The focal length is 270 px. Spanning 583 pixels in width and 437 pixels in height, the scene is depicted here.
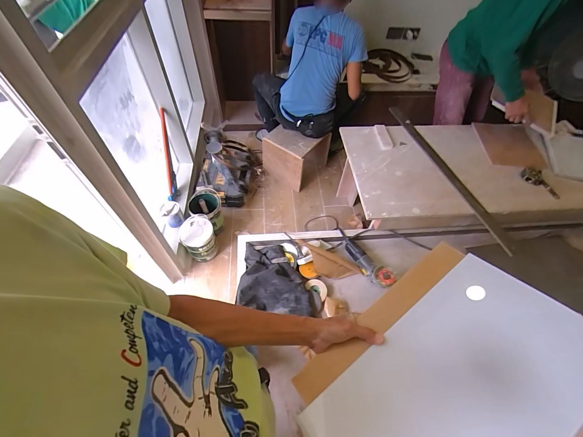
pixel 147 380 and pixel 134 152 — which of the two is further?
pixel 134 152

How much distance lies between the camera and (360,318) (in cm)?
50.2

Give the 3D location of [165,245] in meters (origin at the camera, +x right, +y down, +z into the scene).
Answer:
(-0.606, 0.132, 1.306)

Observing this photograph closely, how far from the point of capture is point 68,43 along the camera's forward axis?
109.1 cm

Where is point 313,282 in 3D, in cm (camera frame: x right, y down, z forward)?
(9.2, 26.5, 112.6)

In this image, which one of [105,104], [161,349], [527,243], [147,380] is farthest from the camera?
[527,243]

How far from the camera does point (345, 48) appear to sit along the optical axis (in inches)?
61.54

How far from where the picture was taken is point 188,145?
5.794 ft

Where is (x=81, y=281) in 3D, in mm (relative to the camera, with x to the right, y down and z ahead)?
(-171, 51, 219)

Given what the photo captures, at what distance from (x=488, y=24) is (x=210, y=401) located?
184.2 centimetres

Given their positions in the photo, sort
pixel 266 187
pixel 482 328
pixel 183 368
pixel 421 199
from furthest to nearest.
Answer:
pixel 266 187, pixel 421 199, pixel 482 328, pixel 183 368

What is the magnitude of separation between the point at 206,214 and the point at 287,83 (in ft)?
3.284

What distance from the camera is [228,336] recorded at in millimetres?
431

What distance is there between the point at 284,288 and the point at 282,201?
911 millimetres

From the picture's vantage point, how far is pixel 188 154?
1.804m

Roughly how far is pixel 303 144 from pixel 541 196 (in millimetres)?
1287

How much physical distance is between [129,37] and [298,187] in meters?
1.191

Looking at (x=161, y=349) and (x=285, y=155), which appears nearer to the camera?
(x=161, y=349)

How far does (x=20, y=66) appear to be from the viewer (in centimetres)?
58.9

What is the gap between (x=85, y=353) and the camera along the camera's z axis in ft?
0.603

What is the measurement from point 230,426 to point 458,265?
1.513 ft

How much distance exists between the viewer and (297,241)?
119.7 centimetres

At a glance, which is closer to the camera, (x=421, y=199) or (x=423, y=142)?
(x=421, y=199)
